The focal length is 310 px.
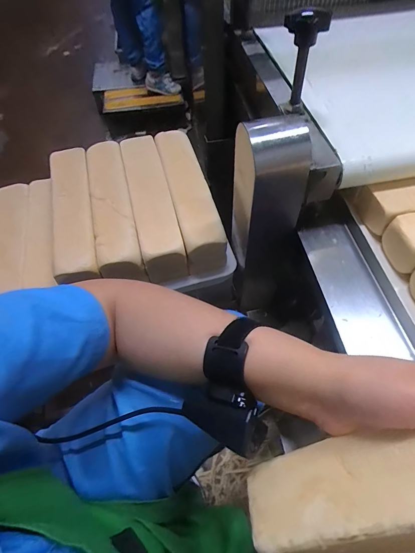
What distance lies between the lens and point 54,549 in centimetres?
19.2

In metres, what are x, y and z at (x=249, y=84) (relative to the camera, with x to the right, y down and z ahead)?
(0.107, -0.485, 0.783)

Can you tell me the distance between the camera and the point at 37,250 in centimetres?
82.6

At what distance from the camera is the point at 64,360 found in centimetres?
25.7

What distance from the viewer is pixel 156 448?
1.082 feet

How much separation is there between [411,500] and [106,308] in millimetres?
276

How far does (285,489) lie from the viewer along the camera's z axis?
0.232 m

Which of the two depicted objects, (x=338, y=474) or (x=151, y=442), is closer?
(x=338, y=474)

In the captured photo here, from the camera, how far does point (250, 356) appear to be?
9.52 inches

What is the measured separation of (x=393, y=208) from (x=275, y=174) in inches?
7.22

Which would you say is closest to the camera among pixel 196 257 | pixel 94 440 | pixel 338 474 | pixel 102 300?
pixel 338 474

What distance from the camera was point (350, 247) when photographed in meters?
0.470

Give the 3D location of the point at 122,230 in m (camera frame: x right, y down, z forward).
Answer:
(-0.156, -0.085, 0.568)

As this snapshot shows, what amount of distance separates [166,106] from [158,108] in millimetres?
60

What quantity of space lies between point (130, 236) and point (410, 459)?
1.601 ft

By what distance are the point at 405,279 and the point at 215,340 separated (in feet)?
1.074

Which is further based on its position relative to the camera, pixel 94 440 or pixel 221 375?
pixel 94 440

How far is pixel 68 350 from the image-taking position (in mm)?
259

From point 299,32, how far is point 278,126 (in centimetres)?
13.7

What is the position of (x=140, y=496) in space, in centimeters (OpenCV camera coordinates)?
(-7.8, 25.4, 35.8)

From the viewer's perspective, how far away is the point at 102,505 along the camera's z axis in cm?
34.7

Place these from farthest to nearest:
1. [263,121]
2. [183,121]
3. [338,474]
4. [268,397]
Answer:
[183,121] → [263,121] → [268,397] → [338,474]

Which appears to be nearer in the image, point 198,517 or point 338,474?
point 338,474
